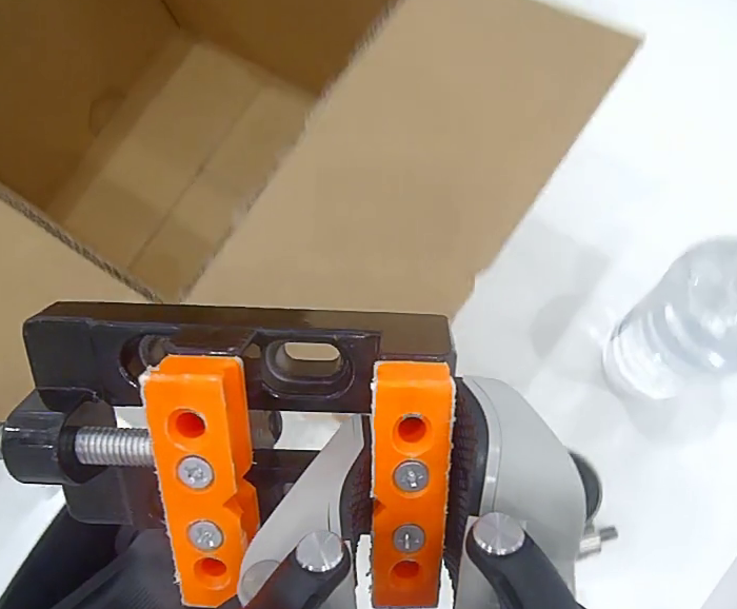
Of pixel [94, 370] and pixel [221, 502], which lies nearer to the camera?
pixel [221, 502]
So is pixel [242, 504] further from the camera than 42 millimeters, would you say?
yep
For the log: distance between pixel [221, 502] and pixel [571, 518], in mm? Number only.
68
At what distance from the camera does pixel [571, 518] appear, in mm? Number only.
86
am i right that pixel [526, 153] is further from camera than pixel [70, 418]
yep
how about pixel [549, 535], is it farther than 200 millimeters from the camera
nope
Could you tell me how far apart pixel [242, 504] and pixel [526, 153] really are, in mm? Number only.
201
